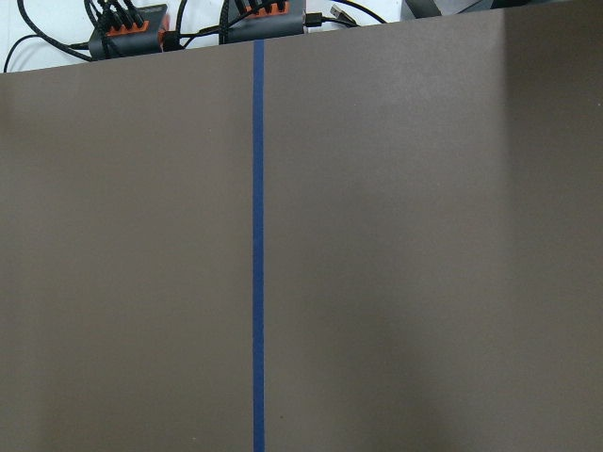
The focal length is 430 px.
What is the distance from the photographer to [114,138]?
43.7 cm

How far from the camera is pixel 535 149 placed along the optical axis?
0.359 meters

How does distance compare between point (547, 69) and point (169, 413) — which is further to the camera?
point (169, 413)

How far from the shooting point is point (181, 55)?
431 millimetres

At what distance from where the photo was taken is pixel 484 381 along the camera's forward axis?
35.1 cm

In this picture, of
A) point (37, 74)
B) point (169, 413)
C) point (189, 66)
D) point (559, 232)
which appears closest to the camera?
point (559, 232)

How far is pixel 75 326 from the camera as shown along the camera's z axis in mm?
428

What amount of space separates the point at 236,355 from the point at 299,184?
16.6cm

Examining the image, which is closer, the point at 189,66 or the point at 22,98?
the point at 189,66

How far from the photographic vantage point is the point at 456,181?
36.9cm

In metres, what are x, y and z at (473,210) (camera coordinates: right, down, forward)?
(0.144, -0.012, 0.365)

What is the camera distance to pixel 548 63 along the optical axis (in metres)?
0.363

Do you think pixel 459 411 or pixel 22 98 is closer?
pixel 459 411

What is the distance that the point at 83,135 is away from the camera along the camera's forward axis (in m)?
0.445

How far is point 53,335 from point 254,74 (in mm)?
325

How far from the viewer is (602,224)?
0.345 meters

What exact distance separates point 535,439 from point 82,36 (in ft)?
2.244

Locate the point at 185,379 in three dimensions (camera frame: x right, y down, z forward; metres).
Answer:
(-0.107, 0.144, 0.401)

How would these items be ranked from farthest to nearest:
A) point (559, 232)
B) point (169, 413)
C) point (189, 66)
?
point (189, 66), point (169, 413), point (559, 232)

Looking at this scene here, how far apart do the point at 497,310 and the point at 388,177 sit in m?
0.142

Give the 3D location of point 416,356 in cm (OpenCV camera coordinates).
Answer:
(9.6, 11.1, 36.3)

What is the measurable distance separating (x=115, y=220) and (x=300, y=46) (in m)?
0.246

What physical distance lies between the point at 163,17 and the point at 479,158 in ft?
1.342
